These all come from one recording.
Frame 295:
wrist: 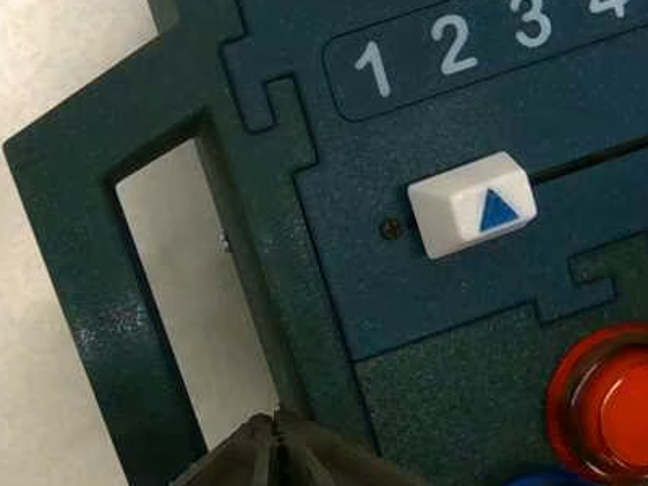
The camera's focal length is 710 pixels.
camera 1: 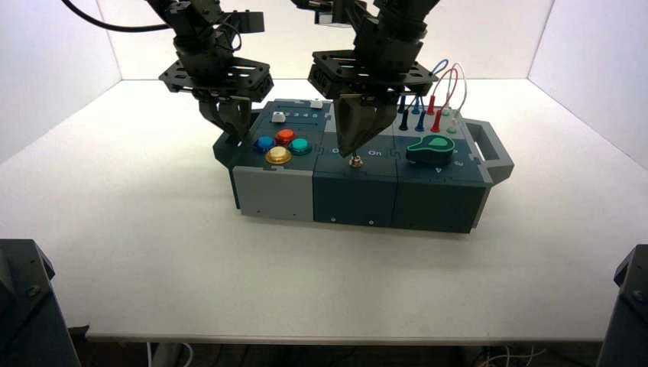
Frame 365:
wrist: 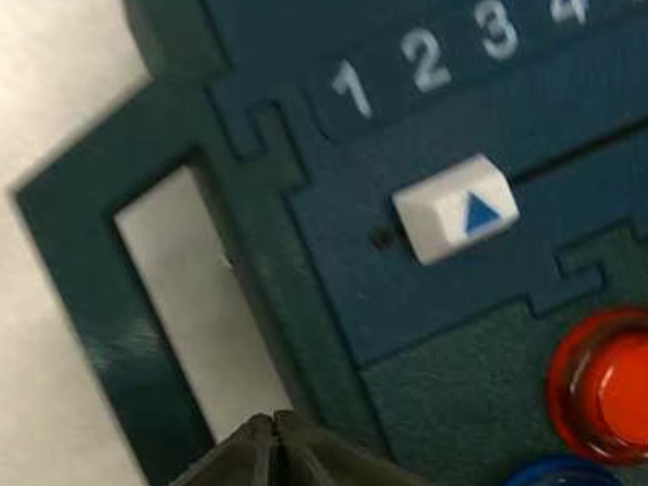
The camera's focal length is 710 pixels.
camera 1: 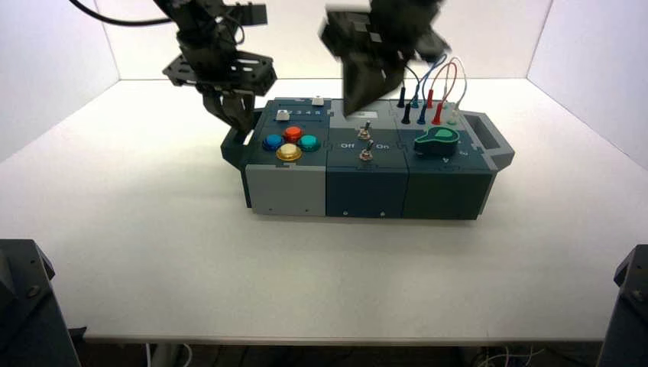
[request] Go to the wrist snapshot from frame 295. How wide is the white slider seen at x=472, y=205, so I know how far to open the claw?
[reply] Approximately 0.5 inches
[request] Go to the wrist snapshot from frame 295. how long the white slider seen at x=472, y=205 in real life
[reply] Approximately 0.8 inches
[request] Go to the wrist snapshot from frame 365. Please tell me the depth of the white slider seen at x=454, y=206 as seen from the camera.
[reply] Approximately 5.1 inches
